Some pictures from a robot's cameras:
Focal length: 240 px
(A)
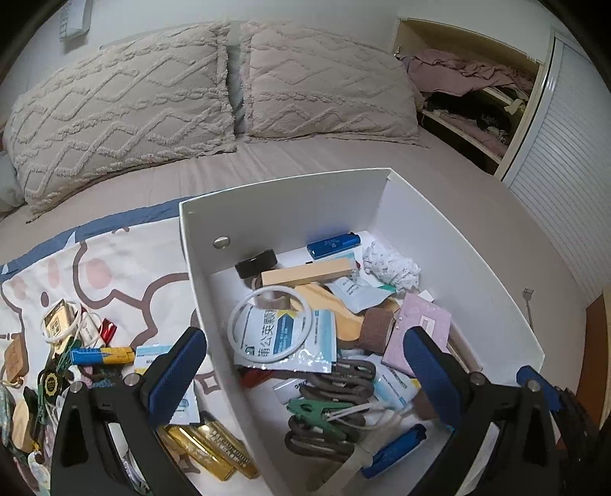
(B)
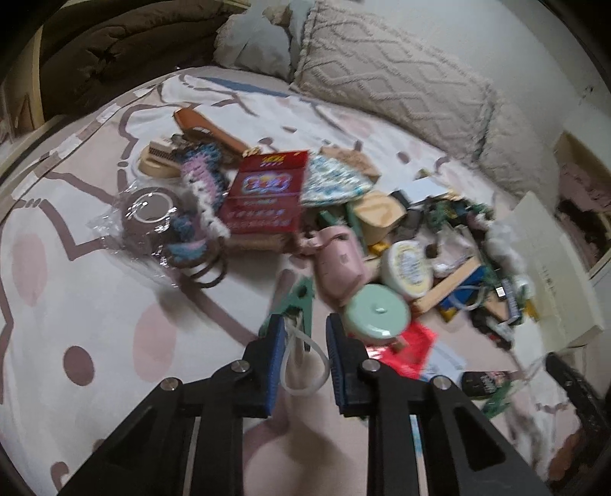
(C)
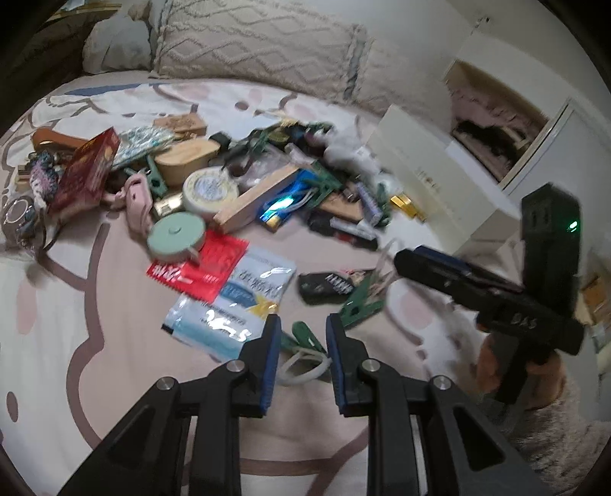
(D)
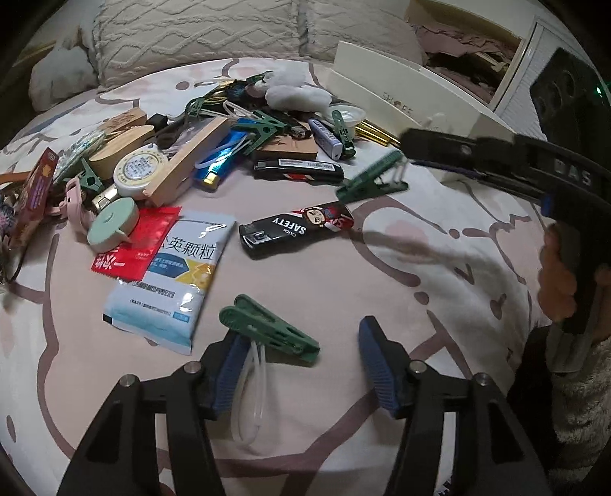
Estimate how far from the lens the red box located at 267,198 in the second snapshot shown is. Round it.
6 inches
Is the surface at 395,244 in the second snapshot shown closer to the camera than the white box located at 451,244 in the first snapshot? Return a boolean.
True
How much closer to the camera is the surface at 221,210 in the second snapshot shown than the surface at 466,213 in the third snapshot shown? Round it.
5 inches
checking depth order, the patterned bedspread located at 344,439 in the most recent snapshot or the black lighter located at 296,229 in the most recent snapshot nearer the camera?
The patterned bedspread
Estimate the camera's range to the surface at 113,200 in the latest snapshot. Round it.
6 inches
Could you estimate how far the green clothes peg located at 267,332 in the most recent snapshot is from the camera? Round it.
4 inches
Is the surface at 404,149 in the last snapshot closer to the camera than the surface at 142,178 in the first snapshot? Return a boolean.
True
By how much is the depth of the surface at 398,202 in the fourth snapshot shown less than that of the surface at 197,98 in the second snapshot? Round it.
3 inches
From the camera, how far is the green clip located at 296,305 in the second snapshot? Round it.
5 inches
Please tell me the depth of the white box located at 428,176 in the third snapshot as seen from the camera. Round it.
13 inches
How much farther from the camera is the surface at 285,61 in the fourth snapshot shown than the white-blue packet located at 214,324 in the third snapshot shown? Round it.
8 inches
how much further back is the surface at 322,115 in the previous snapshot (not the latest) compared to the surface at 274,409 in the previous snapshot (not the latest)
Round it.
11 inches
